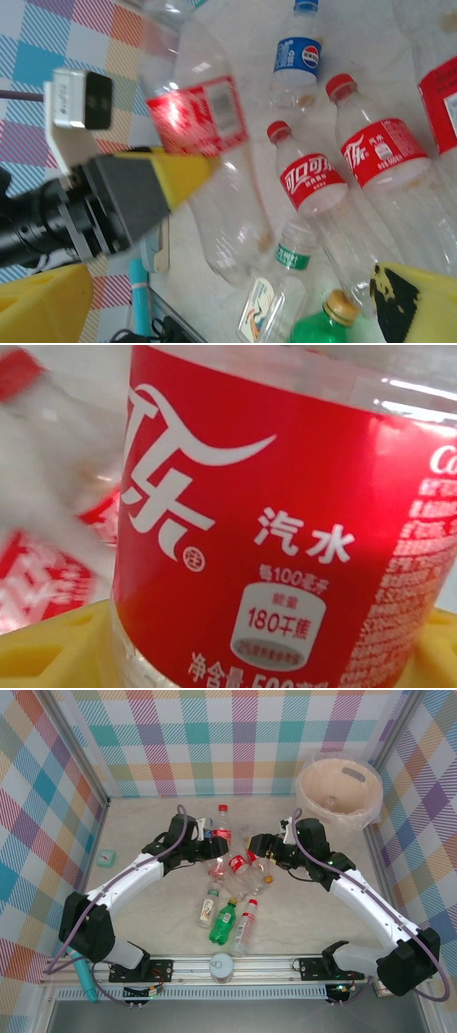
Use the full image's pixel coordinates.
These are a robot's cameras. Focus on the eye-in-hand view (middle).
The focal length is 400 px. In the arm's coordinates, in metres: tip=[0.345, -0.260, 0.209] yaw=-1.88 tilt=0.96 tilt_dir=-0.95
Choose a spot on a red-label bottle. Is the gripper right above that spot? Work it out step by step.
Red-label bottle: at (267, 562)
Where the gripper would land: (77, 602)
Error right in the image: about -0.028 m, after correcting for the viewing angle (in raw pixels, the point is right of the landing spot)
Error up in the image: about 0.011 m
Image right, in the arm's axes = (cos(yaw), sin(yaw)) = (cos(-1.88), sin(-1.88)) = (-0.304, -0.953)
Image up, in the arm's axes = (-sin(yaw), cos(yaw)) = (0.953, -0.304)
Move = error right * image right + error up * image up = -0.028 * (-0.304, -0.953) + 0.011 * (0.953, -0.304) = (0.019, 0.023) m
Target = tip + move = (0.345, -0.260) + (0.019, 0.023) = (0.364, -0.237) m
Length of the move = sqrt(0.019^2 + 0.023^2) = 0.030 m
Lined up (within 0.02 m)? 0.030 >= 0.02, so no
